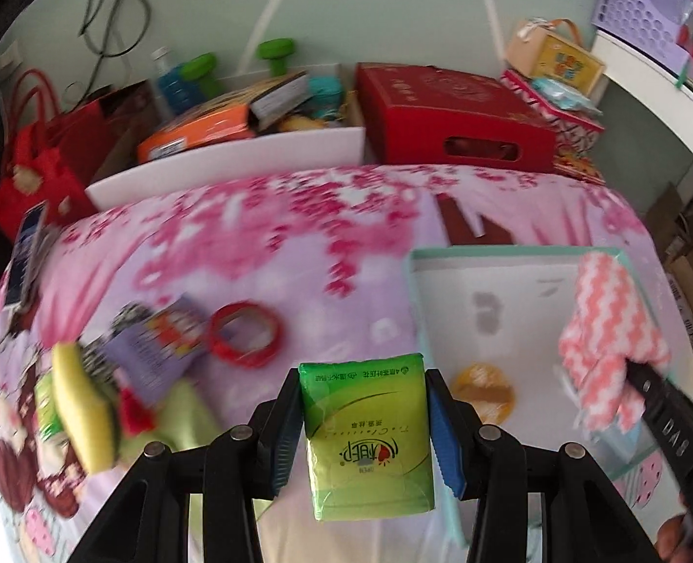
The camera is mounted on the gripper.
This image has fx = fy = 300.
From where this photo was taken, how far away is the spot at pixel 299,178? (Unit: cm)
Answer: I'd say 34.2 cm.
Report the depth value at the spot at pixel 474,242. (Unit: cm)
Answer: Looks like 28.9 cm.
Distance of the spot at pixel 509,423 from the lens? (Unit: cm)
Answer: The camera is 19.1 cm from the spot at pixel 509,423.
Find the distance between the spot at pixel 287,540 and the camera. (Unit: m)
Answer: Roughly 0.147 m from the viewpoint.
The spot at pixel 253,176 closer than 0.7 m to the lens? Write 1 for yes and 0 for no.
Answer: 1
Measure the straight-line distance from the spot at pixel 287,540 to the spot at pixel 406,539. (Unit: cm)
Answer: About 8.4 cm.
